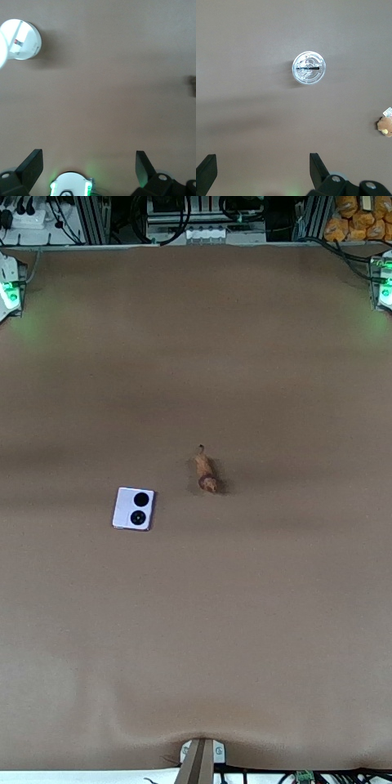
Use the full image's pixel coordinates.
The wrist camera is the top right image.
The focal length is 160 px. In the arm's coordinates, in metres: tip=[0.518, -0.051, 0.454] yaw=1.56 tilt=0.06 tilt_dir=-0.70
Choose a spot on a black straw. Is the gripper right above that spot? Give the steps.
Black straw: at (308, 68)
Where the gripper would land: (274, 95)
Offset right in the picture ≈ 0.103 m
Offset up in the picture ≈ 0.098 m
Picture right, in the arm's axes = (cos(yaw), sin(yaw)) = (cos(1.56), sin(1.56)) = (0.011, 1.000)
Picture up, in the arm's axes = (-sin(yaw), cos(yaw)) = (-1.000, 0.011)
Move = offset right · picture right + offset up · picture up = 0.103 · (0.011, 1.000) + 0.098 · (-1.000, 0.011) = (-0.097, 0.104) m
New position = tip + move = (0.518, -0.051) + (-0.097, 0.104) = (0.421, 0.053) m
Length of the move = √((-0.097)² + 0.104²) = 0.142 m
Lined up (within 0.02 m)? 0.142 ≥ 0.02, so no
